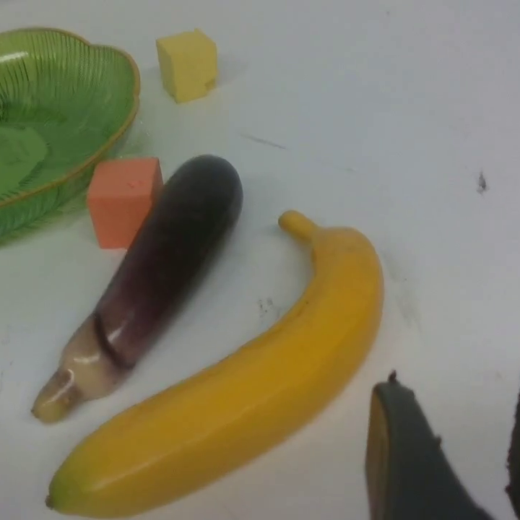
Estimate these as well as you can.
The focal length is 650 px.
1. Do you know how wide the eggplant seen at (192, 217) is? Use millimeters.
Approx. 34 millimeters.
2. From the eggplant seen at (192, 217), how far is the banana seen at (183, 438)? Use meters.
Approx. 0.123 meters.
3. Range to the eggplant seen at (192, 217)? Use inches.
Approx. 12.7 inches.
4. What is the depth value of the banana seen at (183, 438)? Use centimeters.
Approx. 23.4 centimeters.
